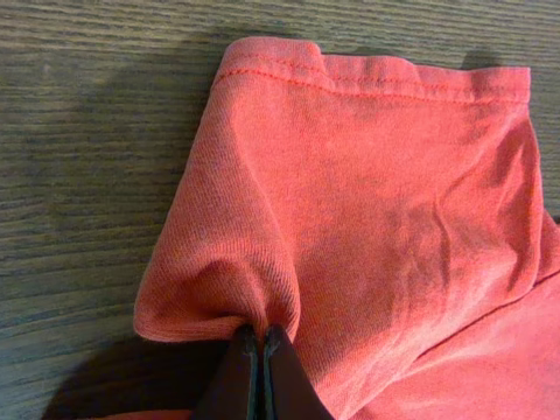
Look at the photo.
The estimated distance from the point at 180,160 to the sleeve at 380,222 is 3.2in.
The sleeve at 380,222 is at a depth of 6.1in.
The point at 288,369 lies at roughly 2.7in from the camera.
